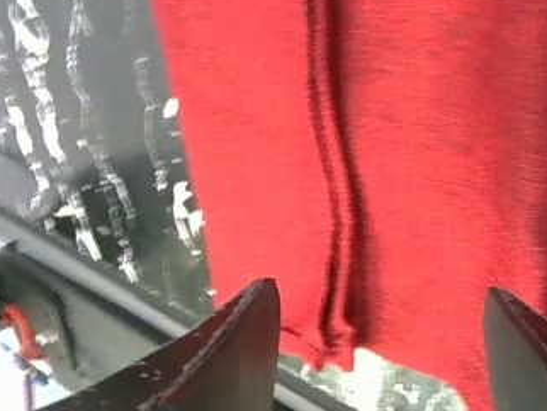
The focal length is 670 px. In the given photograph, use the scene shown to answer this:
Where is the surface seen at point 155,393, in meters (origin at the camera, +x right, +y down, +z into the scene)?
(-0.015, 0.024, 0.089)

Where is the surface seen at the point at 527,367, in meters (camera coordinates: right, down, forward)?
(0.040, 0.025, 0.099)

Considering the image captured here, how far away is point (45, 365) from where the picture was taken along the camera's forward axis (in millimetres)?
560

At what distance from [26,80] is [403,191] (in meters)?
0.247

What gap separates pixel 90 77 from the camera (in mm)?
335

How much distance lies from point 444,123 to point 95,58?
0.191m

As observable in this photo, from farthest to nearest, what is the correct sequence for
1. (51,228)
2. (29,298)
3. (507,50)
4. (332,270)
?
(29,298) > (51,228) > (332,270) > (507,50)

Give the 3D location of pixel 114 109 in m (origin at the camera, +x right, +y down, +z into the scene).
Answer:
(-0.074, -0.046, 0.333)

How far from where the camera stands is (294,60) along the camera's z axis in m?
0.216

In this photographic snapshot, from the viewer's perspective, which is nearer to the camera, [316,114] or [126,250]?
[316,114]

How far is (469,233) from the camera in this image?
0.664 ft

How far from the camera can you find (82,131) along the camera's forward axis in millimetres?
364

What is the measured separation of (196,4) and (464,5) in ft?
0.326

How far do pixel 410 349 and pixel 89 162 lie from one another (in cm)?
20.8

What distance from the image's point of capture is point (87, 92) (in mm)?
344

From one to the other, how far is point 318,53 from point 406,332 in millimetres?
109

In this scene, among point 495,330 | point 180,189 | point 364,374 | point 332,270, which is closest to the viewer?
point 495,330

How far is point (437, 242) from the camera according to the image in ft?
0.706

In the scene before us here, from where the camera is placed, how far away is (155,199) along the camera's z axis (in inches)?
13.52

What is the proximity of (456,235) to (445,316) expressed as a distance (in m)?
0.037

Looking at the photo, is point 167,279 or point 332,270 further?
point 167,279

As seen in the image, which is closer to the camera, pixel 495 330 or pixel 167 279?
pixel 495 330

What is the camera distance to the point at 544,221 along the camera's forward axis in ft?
0.574
